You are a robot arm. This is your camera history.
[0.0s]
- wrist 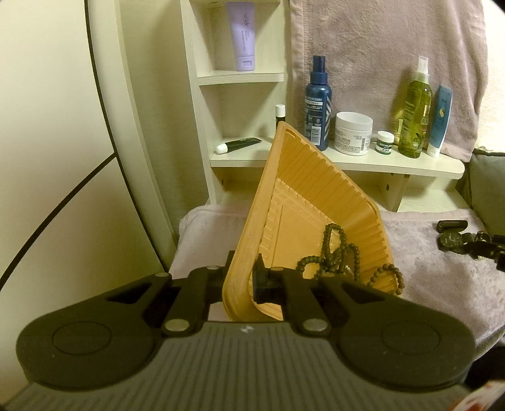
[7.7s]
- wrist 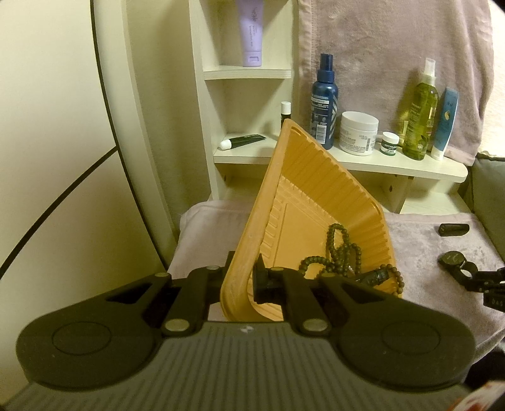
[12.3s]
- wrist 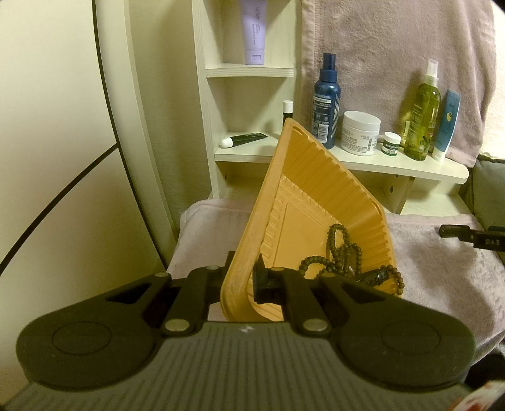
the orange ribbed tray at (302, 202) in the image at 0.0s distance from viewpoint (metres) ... 0.334
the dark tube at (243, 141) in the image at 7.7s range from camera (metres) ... 0.382
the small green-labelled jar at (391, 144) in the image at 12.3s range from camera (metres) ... 0.337
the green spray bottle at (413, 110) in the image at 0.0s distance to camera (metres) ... 0.302
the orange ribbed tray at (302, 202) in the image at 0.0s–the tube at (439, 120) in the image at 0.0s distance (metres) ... 0.318
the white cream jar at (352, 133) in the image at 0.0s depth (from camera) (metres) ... 0.331
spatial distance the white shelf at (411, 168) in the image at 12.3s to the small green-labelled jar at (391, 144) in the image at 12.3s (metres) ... 0.052
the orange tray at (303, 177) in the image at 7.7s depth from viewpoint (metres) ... 0.321
